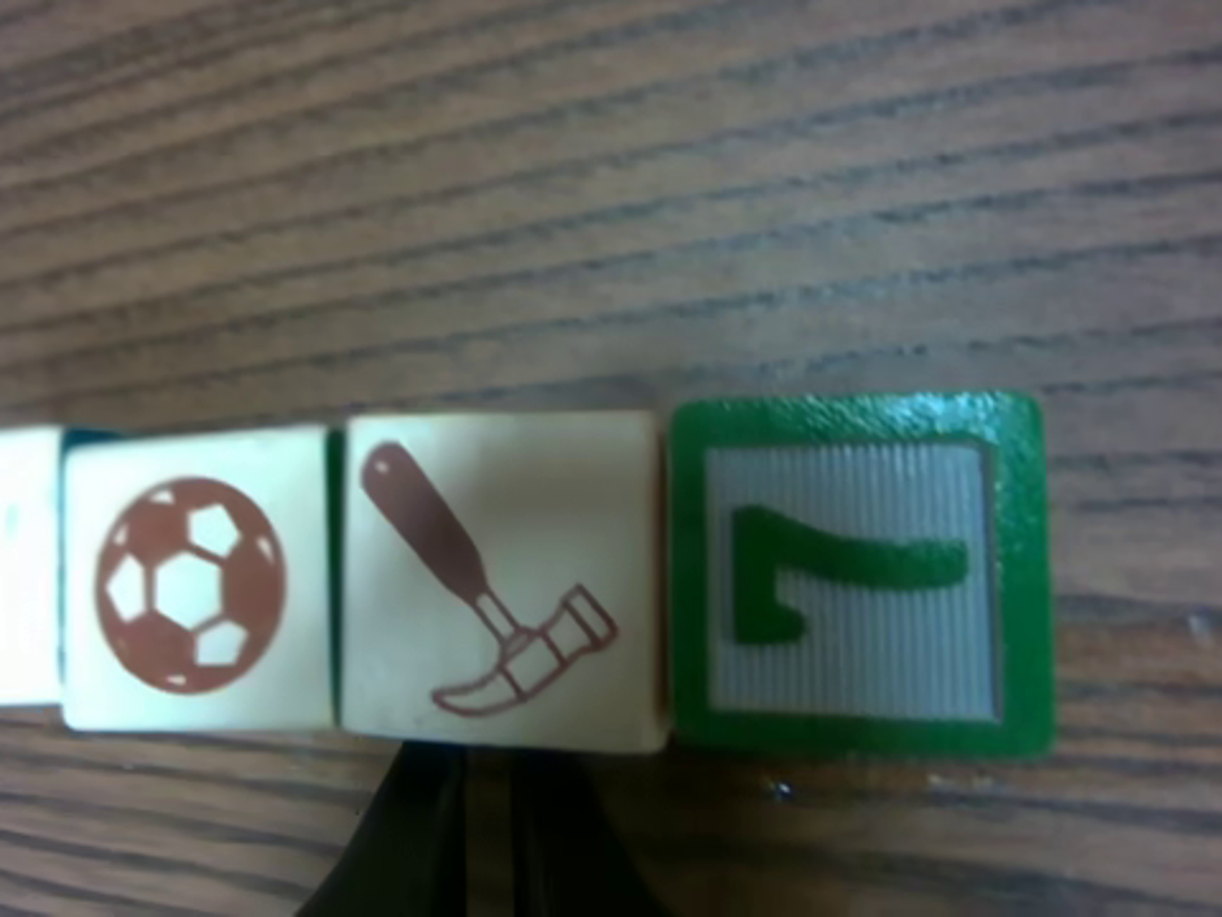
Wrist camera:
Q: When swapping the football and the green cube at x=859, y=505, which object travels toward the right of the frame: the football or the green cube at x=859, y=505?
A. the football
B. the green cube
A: A. the football
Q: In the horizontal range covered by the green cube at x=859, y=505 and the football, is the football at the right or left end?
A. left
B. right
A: A. left
